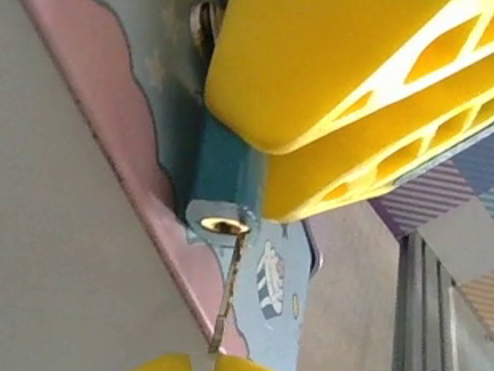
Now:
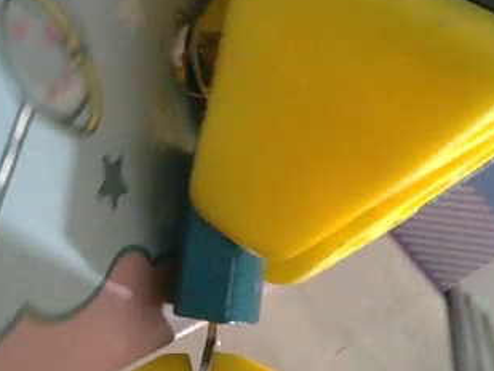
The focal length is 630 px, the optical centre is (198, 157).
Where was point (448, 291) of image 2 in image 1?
[406, 236]
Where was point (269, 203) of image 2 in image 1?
moved
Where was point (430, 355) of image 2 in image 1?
[377, 294]
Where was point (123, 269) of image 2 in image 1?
moved
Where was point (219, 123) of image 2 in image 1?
moved
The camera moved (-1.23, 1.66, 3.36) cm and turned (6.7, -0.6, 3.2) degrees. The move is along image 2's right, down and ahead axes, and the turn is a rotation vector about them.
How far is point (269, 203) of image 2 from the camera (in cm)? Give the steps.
In image 1: it moved, so can't triangulate
Depth by eye ≈ 7.6 cm
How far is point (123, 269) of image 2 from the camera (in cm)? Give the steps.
In image 1: it moved, so can't triangulate
Depth by eye ≈ 8.0 cm
